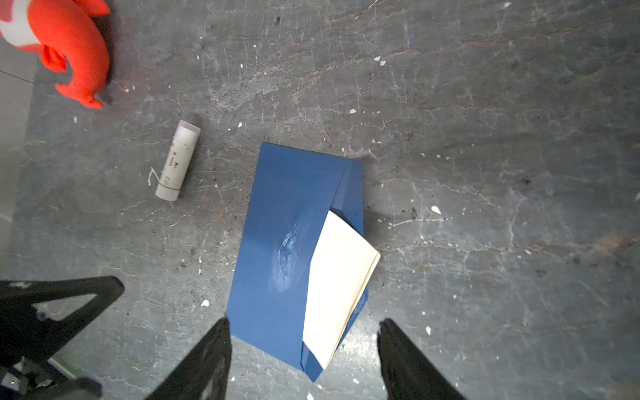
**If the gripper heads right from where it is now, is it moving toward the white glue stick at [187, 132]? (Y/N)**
N

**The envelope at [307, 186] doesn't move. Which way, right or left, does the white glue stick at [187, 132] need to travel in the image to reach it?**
right

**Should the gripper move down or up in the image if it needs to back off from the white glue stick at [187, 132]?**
down

